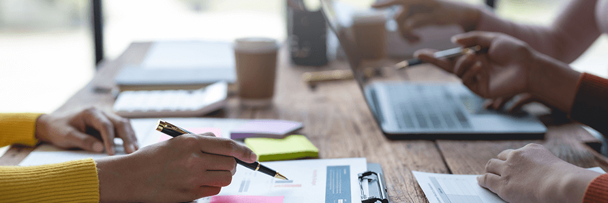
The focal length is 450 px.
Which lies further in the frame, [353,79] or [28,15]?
[28,15]

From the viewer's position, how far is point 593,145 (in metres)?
0.87

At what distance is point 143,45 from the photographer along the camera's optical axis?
1.88m

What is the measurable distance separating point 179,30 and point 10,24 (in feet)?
5.71

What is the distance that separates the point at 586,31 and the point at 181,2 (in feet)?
16.0

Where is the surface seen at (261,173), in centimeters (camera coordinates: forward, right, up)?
(70, -7, -11)

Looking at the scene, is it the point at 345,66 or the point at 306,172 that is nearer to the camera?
the point at 306,172

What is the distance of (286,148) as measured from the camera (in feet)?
2.58

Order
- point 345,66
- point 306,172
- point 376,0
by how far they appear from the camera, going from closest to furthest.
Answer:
point 306,172, point 376,0, point 345,66

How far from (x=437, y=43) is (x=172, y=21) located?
161 inches

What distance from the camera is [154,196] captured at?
0.59m

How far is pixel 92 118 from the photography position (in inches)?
31.8

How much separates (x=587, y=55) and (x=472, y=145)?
4.45 meters

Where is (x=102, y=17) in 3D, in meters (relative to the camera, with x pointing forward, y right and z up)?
(2.22, -1.00, 0.42)

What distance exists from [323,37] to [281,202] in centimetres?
105

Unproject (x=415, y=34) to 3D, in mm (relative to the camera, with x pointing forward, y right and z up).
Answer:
(1478, 360, 218)

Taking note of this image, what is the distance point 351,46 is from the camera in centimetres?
126

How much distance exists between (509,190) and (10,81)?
155 inches

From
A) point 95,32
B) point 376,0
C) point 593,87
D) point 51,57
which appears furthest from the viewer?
point 51,57

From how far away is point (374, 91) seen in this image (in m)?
1.18

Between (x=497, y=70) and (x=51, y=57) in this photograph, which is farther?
(x=51, y=57)

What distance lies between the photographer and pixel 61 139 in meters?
0.79

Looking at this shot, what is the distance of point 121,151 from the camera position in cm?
78
